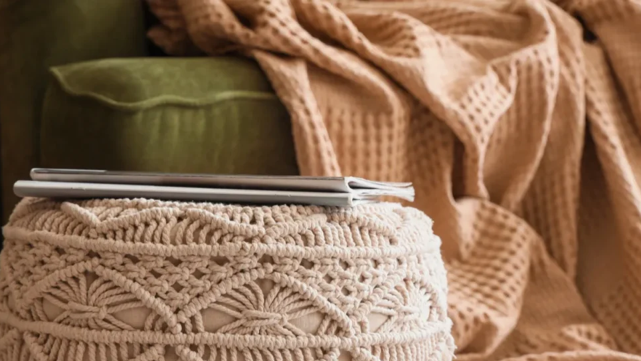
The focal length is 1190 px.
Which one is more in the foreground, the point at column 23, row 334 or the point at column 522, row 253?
The point at column 23, row 334
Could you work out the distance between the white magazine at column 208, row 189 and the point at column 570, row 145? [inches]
About 24.3 inches
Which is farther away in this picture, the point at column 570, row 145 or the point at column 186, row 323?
The point at column 570, row 145
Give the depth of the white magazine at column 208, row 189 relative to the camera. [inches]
About 38.3 inches
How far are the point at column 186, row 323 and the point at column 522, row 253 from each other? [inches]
About 22.2 inches
